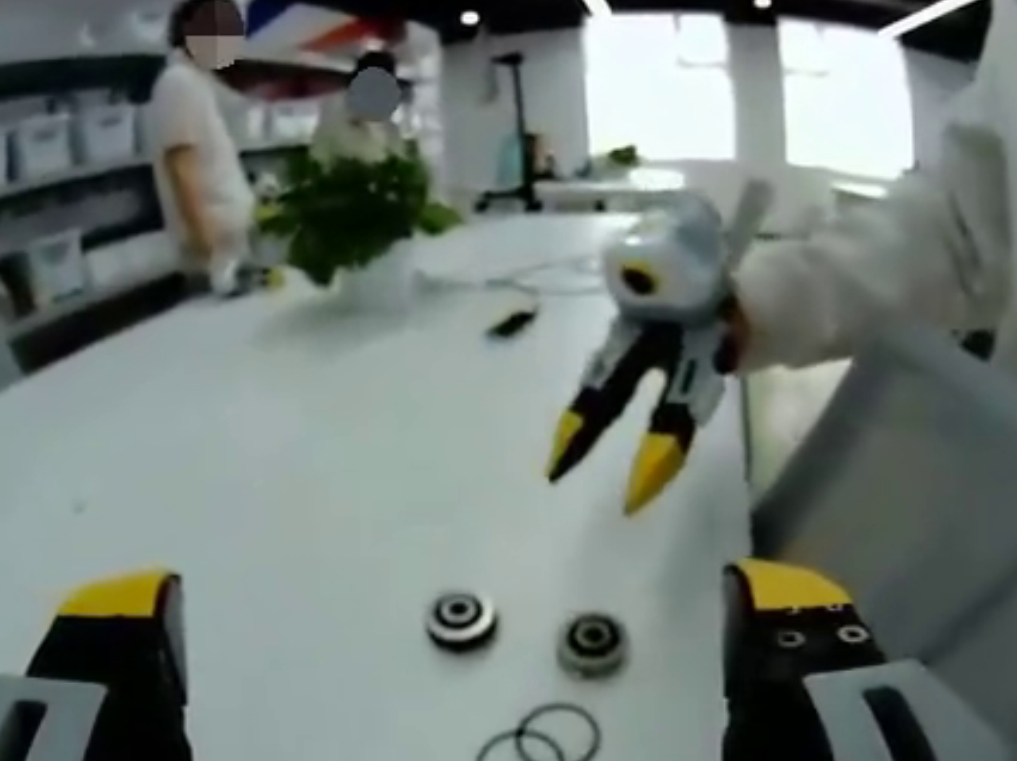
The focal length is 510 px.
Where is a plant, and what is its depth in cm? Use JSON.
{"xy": [342, 208], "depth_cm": 82.3}
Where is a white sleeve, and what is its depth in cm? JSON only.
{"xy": [798, 292], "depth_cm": 30.2}
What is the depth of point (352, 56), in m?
3.333
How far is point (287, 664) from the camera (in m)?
0.257
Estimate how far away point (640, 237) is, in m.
0.290
